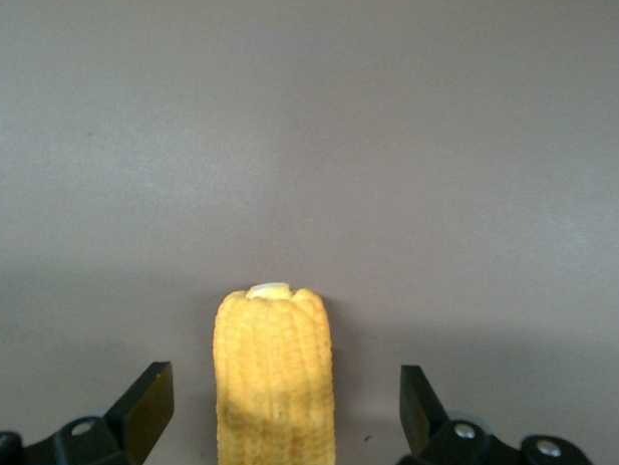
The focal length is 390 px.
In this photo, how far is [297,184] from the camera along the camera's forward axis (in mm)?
201

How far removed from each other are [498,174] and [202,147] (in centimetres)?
15.4

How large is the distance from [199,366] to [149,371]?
2.39 inches

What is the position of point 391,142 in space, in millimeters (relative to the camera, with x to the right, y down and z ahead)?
(43, -47, 201)

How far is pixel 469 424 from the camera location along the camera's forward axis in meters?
0.105

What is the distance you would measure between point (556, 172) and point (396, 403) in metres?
0.143

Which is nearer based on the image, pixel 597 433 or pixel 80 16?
pixel 597 433

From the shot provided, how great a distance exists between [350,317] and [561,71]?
169 mm

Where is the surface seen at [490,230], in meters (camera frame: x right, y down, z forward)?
(0.092, -0.001, 0.196)

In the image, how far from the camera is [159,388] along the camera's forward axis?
0.452 feet

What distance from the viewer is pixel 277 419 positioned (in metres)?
0.149

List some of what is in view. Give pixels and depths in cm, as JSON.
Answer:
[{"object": "cob", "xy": [273, 377], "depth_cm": 15.0}]

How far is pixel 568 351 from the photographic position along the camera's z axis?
0.191 m

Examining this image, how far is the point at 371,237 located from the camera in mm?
198

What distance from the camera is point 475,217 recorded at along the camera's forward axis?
197mm

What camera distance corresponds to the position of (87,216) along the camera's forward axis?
20.4 cm
